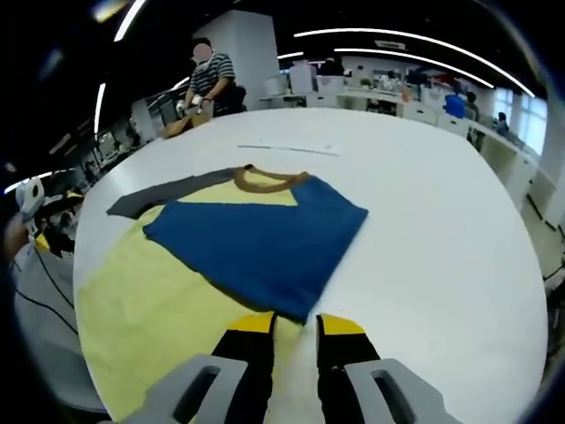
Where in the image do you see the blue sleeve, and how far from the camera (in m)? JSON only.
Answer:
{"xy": [256, 243], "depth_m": 0.193}

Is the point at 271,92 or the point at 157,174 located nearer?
the point at 157,174

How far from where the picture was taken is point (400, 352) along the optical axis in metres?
0.10

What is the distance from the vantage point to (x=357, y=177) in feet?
0.92

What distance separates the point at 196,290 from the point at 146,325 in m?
0.08

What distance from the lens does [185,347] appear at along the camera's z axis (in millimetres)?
120

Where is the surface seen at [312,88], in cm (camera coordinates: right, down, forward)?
(23.9, -173.2, 185.3)

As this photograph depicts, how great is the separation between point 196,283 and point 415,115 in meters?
2.28

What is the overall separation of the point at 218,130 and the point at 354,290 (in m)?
0.86

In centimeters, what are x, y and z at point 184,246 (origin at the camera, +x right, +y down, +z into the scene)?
(-13.6, 2.2, 20.5)

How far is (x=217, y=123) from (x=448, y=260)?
3.859 ft

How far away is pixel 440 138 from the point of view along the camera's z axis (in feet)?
1.46

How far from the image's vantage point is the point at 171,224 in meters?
0.24

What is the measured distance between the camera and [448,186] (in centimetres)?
24.2

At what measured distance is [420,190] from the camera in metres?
0.24

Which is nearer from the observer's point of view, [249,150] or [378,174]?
[378,174]

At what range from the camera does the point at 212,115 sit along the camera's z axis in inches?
48.86

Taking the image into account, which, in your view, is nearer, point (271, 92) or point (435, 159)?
point (435, 159)

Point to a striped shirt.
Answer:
[207,75]
